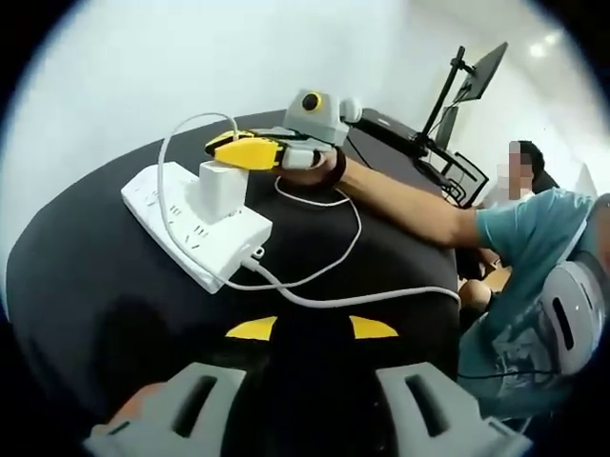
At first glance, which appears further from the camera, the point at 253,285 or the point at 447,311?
the point at 447,311

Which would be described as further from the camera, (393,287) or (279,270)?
(393,287)

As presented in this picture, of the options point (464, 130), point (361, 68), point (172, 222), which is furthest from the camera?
point (464, 130)

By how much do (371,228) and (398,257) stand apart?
0.063 meters

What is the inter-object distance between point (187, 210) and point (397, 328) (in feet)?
0.867

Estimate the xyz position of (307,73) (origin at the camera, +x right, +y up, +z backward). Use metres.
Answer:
(-0.005, 0.668, -0.674)

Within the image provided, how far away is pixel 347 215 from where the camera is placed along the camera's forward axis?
31.5 cm

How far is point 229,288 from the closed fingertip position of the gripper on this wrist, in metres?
0.092

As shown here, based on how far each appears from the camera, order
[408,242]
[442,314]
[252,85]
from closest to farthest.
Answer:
[442,314] → [408,242] → [252,85]

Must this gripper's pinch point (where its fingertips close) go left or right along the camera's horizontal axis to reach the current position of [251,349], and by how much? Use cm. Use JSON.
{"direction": "left", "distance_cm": 2.2}

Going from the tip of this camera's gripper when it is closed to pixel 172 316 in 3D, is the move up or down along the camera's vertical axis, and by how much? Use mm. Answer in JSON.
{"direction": "down", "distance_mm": 27}

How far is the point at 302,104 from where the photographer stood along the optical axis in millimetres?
218

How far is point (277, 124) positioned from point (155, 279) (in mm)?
553

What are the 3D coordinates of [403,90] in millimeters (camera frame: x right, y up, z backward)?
(1056, 1549, -1669)

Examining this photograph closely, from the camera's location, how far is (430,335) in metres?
0.193

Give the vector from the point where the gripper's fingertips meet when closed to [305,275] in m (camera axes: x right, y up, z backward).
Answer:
(-0.001, 0.001, -0.092)

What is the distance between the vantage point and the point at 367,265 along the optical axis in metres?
0.252

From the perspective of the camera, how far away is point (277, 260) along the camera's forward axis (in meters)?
0.220

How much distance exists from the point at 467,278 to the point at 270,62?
151.8 centimetres

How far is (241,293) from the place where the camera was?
18.0 centimetres

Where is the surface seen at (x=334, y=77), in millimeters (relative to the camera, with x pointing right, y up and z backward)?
(138, 825, -859)

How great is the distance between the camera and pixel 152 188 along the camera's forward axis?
0.623 ft

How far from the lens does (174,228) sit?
0.548ft

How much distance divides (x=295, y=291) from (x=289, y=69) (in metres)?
0.758

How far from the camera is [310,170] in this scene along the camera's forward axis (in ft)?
0.888

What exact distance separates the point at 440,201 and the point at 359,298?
0.264 meters

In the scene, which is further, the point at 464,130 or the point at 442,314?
the point at 464,130
